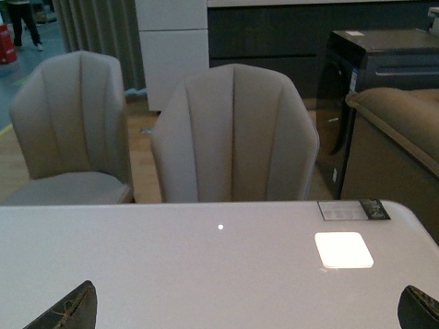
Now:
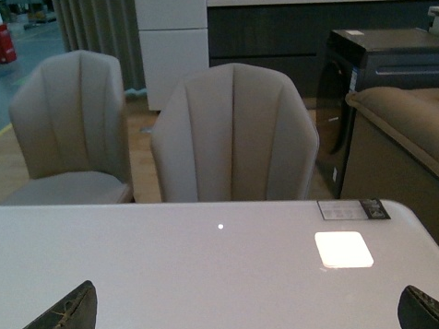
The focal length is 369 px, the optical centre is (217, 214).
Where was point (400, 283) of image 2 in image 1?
[400, 283]
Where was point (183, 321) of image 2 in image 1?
[184, 321]
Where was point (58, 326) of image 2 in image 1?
on the gripper
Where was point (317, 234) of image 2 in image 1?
[318, 235]
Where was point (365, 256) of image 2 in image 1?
[365, 257]
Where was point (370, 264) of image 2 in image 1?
[370, 264]
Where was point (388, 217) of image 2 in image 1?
[388, 218]
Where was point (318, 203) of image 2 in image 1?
[318, 203]
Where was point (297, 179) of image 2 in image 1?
[297, 179]
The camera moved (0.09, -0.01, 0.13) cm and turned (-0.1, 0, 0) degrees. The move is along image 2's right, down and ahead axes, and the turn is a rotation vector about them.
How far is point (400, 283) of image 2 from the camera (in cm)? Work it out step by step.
Match in image 1: (400, 283)
Lens distortion: small
With the camera's turn undone = (400, 283) rotated by (0.1, 0, 0) degrees = (400, 282)
Disparity in y = 282 − 283 = -1 px, too small to triangulate
Depth ≈ 62.3 cm
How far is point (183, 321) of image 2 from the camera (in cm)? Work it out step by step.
Match in image 1: (184, 321)
Lens distortion: small
With the camera's turn undone = (184, 321) rotated by (0.1, 0, 0) degrees = (184, 320)
Disparity in x = 184 − 183 = 1 px, too small to triangulate
Depth ≈ 56.4 cm
